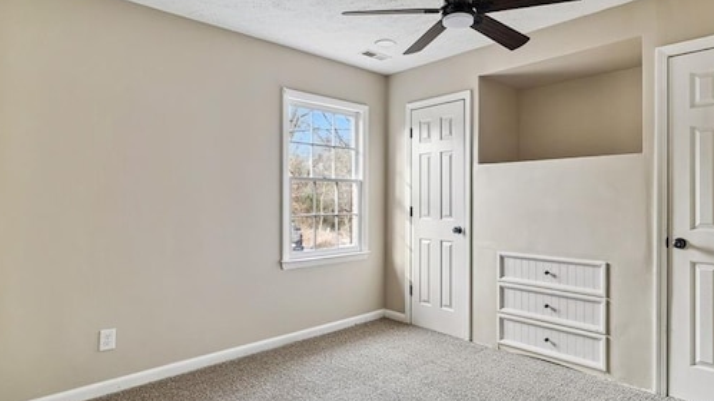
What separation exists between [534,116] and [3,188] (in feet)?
13.2

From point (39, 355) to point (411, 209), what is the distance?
301cm

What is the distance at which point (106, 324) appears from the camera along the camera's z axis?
2.97 m

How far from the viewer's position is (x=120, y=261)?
119 inches

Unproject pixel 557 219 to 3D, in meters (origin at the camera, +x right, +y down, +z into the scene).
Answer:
(1.51, 0.15, 3.23)

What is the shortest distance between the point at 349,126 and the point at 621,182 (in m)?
2.51

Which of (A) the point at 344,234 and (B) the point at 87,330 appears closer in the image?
(B) the point at 87,330

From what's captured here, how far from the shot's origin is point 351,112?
4397 mm

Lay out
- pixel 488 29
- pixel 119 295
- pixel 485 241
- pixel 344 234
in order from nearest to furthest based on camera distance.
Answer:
pixel 488 29, pixel 119 295, pixel 485 241, pixel 344 234

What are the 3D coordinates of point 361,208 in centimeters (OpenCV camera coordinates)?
(5, 8, 448)

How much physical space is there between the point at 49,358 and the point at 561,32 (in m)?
4.02

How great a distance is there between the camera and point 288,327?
3.89 meters

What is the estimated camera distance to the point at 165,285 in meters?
3.22

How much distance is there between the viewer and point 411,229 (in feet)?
14.4

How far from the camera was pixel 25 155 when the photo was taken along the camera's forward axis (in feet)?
8.82

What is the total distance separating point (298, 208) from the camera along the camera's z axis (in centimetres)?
404

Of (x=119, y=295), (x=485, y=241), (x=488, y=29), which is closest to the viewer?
(x=488, y=29)

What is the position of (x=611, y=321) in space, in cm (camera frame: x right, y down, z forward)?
(176, 84, 294)

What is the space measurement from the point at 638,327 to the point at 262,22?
11.1 ft

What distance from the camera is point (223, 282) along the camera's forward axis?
3511 mm

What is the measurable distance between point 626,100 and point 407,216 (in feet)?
7.18

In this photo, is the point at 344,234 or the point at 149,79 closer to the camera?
the point at 149,79

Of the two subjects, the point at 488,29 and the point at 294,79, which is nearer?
the point at 488,29
